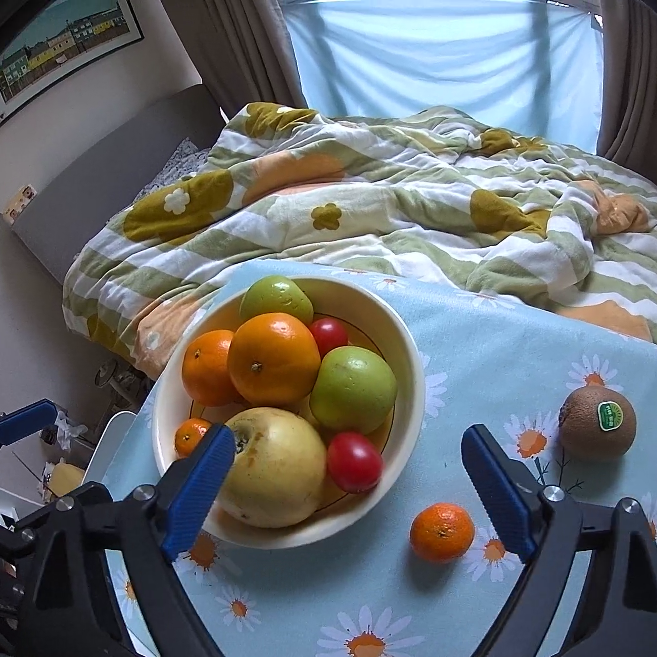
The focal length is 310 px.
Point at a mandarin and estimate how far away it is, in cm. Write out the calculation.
Location: (273, 363)
Edge pixels: (262, 314), (284, 405)
Apparent size = √((284 − 262)² + (405 − 314)²) = 94 px
Physical size ≈ 5.5 cm
Depth = focal length × physical size ÷ apparent size = 310 × 5.5 ÷ 94 = 18.1 cm
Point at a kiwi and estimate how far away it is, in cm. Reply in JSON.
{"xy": [596, 418], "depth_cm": 13.7}
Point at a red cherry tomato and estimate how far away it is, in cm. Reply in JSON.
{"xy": [354, 462], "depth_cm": 14.7}
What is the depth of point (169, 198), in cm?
67.1
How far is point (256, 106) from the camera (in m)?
0.785
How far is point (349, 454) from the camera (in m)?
0.149
